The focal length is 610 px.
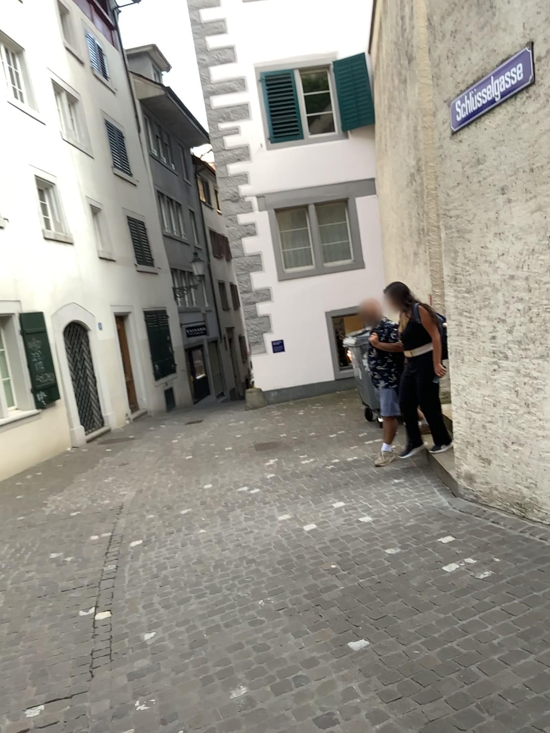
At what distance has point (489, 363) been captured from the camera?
387cm

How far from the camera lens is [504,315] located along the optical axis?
3678 mm

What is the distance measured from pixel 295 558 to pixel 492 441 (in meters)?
1.49

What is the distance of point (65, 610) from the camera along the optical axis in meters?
4.01

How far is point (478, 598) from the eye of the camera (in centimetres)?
288

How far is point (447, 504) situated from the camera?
4.34m

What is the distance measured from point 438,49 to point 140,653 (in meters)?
4.13

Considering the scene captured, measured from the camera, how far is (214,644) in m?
3.06

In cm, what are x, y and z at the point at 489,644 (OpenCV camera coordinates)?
(87, 115, 246)

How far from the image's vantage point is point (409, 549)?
370cm

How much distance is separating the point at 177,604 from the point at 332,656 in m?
1.33

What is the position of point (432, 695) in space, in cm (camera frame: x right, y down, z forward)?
(58, 122, 222)

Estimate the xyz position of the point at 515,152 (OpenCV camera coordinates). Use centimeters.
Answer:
(134, -114, 338)

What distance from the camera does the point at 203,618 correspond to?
11.2 feet

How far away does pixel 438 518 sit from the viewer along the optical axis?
4.12 m

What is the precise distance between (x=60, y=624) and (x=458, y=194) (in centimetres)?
371
